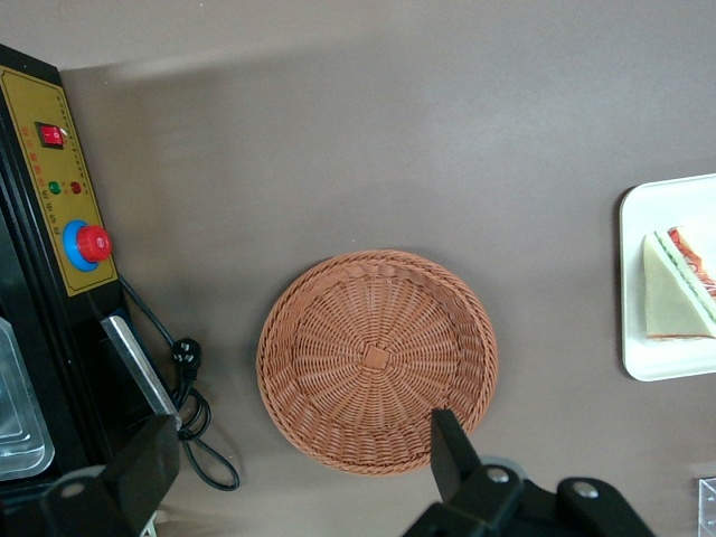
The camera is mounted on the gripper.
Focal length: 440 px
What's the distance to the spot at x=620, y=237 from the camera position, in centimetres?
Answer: 55.1 centimetres.
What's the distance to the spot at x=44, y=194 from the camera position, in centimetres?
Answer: 43.8 centimetres.
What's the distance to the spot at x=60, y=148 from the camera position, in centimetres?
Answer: 47.9 centimetres.
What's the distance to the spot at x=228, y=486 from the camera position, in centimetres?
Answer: 61.4 centimetres.
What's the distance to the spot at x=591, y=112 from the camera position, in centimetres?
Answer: 52.3 centimetres.
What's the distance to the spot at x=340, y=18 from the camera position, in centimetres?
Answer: 50.2 centimetres.
